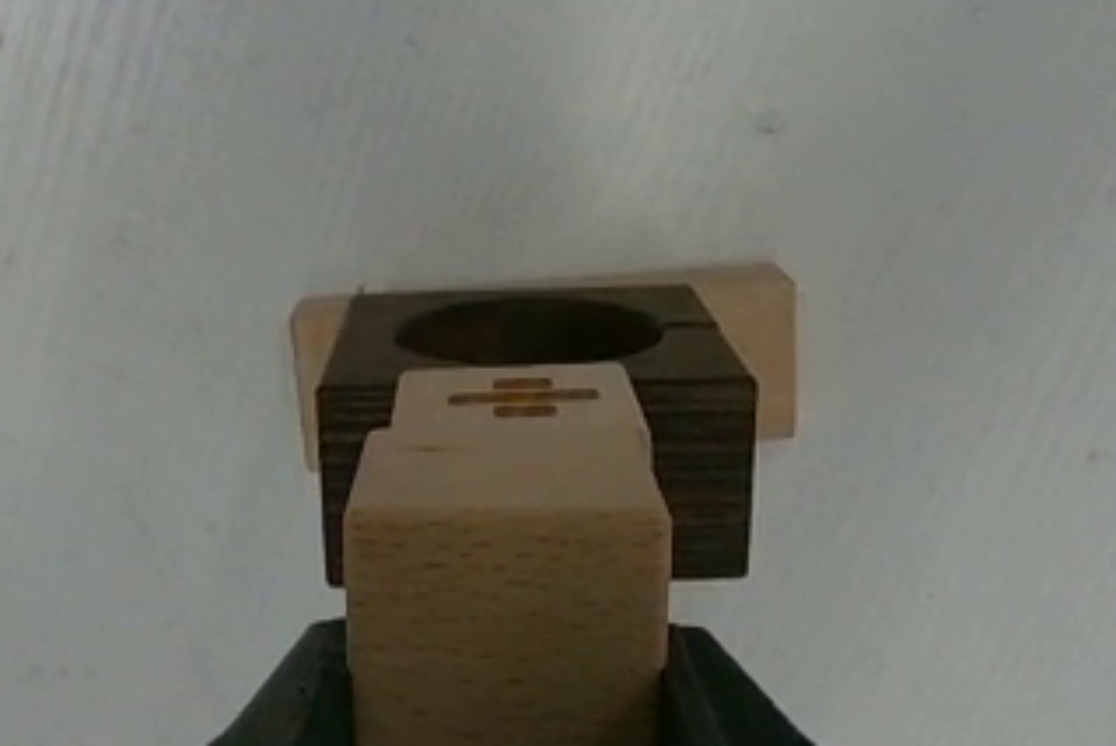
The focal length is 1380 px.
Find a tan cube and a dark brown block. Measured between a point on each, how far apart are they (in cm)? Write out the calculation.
Tan cube: pixel (509, 534), depth ~ 12.6 cm
Dark brown block: pixel (655, 327), depth ~ 21.5 cm
Offset across the image ~ 3.4 cm
Depth offset = 21.5 - 12.6 = 8.9 cm
Straight-line distance = sqrt(offset across the image**2 + depth offset**2) = sqrt(3.4**2 + 8.9**2) = 9.5 cm
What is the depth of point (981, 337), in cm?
25.9
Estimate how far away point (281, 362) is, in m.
0.26
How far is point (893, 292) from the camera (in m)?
0.26
